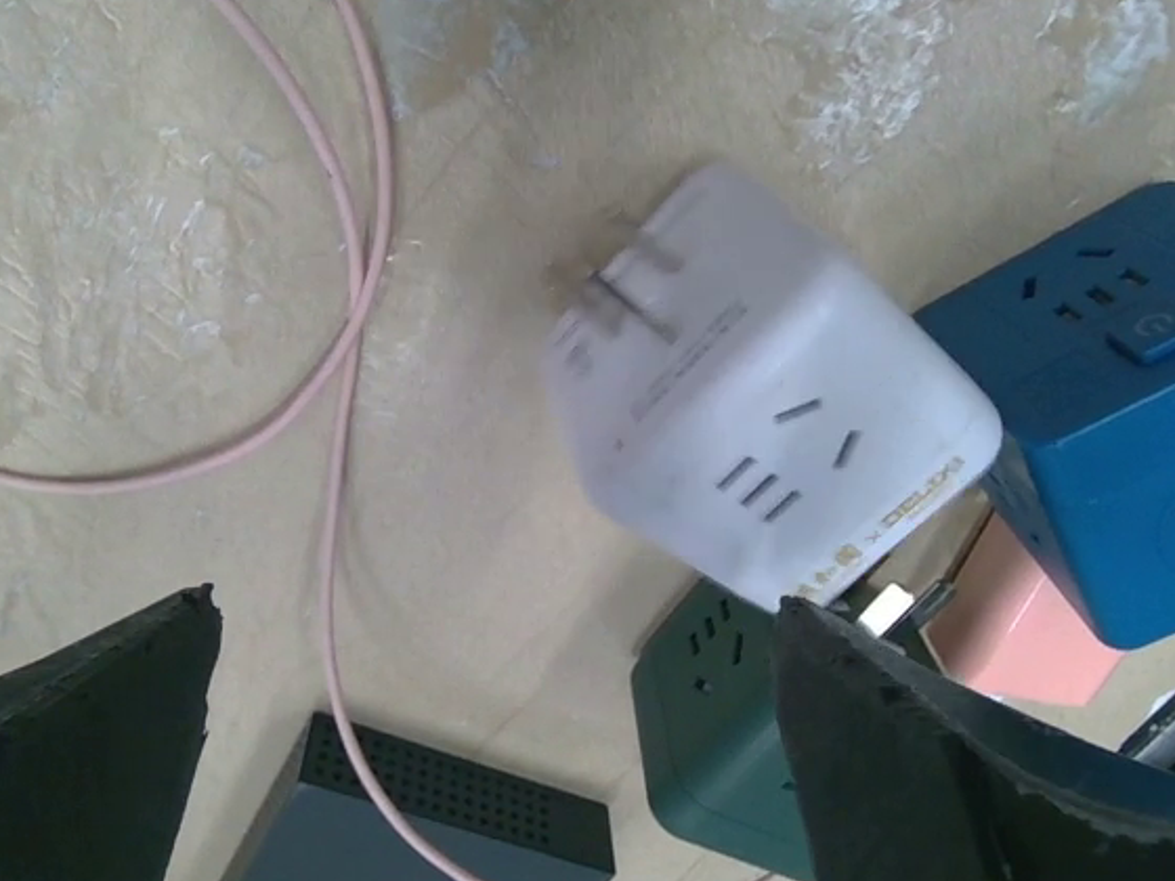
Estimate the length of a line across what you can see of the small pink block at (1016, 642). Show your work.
Actual size ≈ 4.6 cm
Edge pixels: (955, 575), (1073, 706)
Size in the image = √((1073 - 955)² + (706 - 575)²) = 176 px
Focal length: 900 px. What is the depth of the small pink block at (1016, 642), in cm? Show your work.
Distance = focal length · actual size / size in the image = 900 · 4.6 / 176 = 23.5 cm
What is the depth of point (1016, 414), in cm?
16.1
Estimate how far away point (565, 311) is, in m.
0.200
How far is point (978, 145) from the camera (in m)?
0.184
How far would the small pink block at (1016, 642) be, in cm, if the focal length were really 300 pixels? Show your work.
Distance = focal length · actual size / size in the image = 300 · 4.6 / 176 = 7.8 cm
